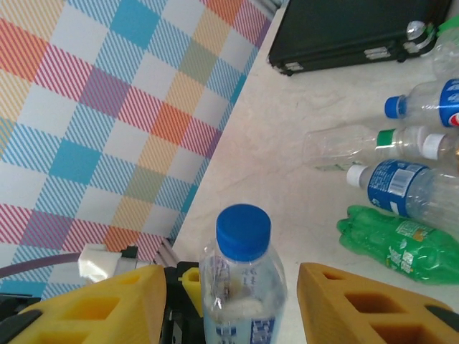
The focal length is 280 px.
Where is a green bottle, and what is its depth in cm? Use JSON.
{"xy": [419, 251], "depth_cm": 28.2}
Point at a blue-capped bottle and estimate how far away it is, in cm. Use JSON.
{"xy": [242, 277], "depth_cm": 16.7}
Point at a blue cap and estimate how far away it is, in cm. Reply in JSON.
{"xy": [242, 223], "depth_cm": 16.0}
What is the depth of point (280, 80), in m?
0.635
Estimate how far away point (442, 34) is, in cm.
33.4
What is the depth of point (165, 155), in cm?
74.9
